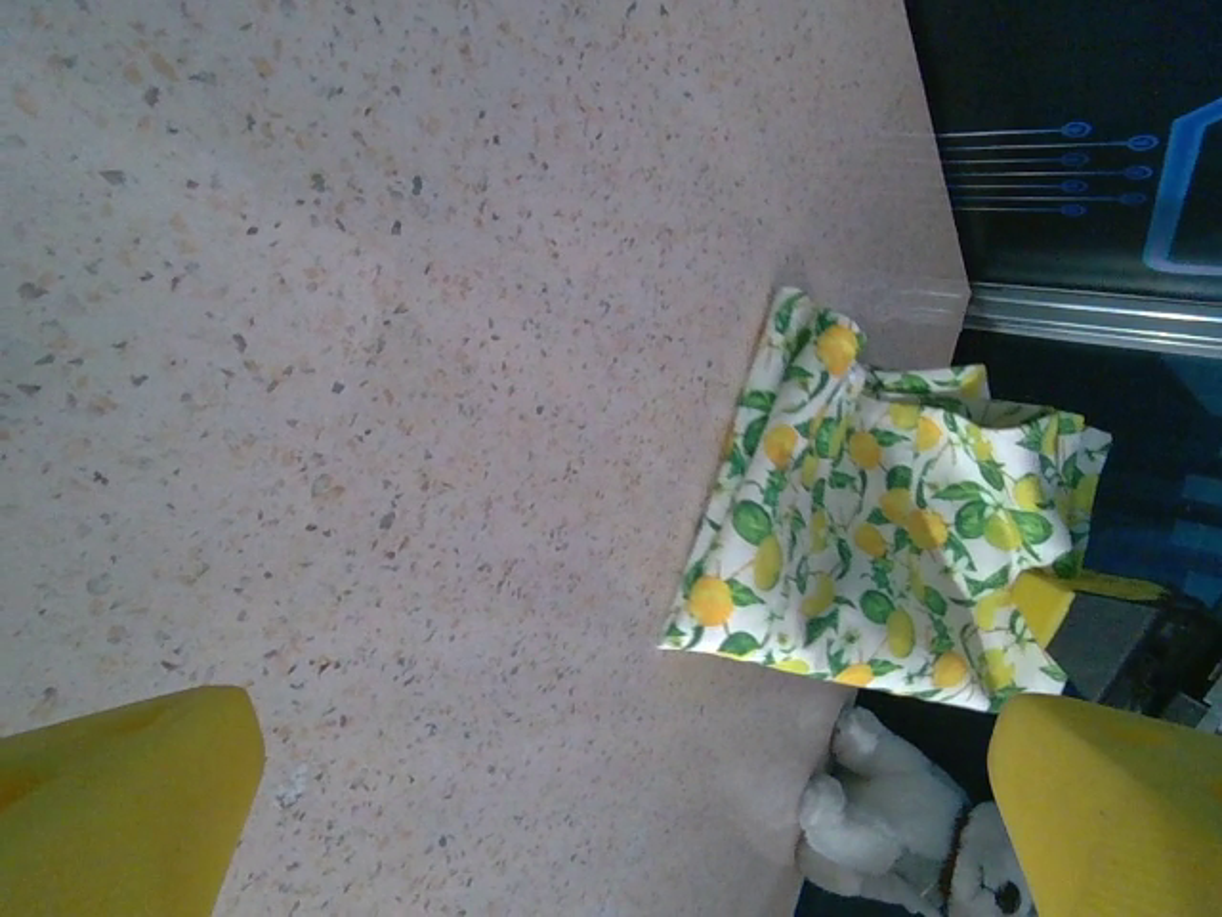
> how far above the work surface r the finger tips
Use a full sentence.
The fingertips are 106 millimetres off the work surface.
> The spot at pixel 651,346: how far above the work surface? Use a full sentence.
The spot at pixel 651,346 is 0 millimetres above the work surface.
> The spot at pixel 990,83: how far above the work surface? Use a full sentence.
The spot at pixel 990,83 is 36 millimetres above the work surface.
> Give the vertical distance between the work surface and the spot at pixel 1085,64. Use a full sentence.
Measured up from the work surface, the spot at pixel 1085,64 is at 89 millimetres.
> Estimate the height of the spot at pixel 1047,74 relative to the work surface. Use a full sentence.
The spot at pixel 1047,74 is 69 millimetres above the work surface.
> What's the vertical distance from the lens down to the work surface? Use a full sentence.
The lens's height over the work surface is 148 millimetres.
